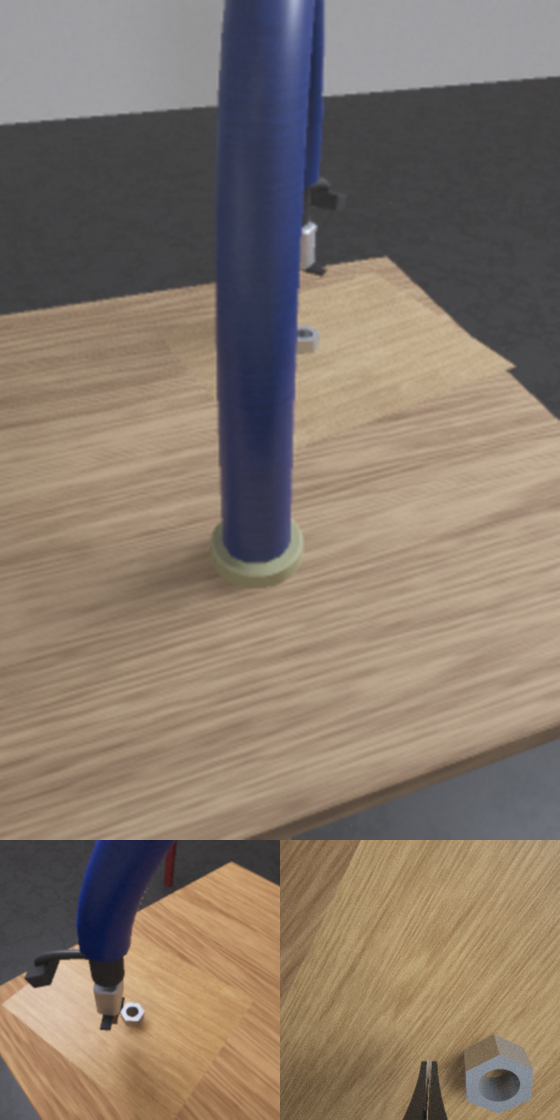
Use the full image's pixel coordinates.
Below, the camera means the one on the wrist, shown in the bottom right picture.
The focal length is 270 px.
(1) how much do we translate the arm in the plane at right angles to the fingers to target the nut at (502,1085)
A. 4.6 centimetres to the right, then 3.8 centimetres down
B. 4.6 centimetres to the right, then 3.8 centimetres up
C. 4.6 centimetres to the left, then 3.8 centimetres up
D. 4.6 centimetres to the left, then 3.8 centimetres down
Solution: A
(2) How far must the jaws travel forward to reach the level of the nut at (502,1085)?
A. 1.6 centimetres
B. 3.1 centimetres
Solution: B
